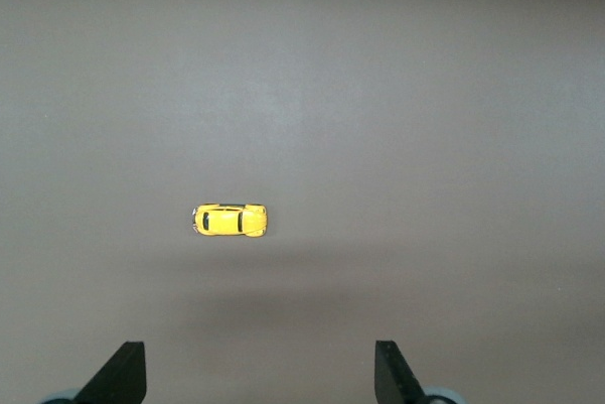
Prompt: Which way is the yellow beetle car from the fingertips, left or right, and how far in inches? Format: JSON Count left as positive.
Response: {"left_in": 3.7}

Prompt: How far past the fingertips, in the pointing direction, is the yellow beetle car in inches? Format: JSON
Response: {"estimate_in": 16.0}

